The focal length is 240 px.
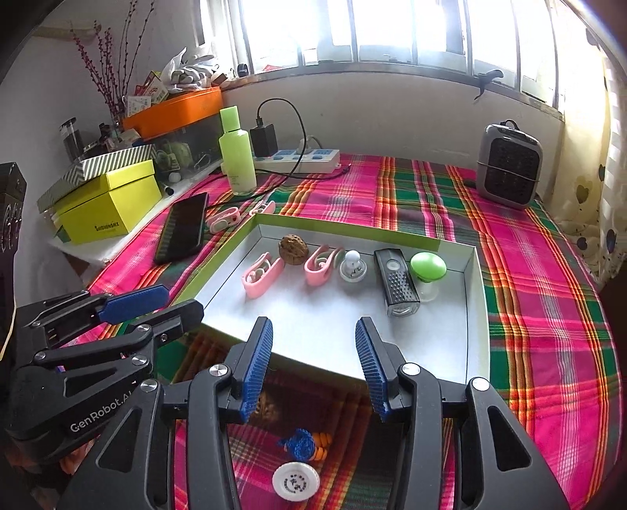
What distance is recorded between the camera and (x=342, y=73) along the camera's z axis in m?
0.434

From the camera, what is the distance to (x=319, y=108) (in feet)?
1.675

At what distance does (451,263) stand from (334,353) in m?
0.144

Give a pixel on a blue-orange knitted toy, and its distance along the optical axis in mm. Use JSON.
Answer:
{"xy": [304, 445], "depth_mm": 112}

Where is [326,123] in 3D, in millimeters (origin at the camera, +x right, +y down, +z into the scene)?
(37, -349, 530)

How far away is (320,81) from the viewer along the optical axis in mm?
461

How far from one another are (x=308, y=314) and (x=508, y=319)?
0.190m

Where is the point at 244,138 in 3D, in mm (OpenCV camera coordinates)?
(-107, -198, 337)

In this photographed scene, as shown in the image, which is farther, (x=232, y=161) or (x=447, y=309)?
(x=232, y=161)

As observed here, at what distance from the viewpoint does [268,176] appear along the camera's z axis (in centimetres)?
44.1

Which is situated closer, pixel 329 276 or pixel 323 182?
pixel 329 276

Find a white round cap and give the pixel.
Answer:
(296, 481)

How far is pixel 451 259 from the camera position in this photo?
0.209 meters

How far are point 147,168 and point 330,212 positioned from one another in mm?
407

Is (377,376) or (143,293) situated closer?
(377,376)

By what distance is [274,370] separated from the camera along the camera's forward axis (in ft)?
0.548

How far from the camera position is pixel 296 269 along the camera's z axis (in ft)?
0.791

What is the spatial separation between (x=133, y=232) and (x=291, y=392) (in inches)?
16.34

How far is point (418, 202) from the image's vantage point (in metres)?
0.318
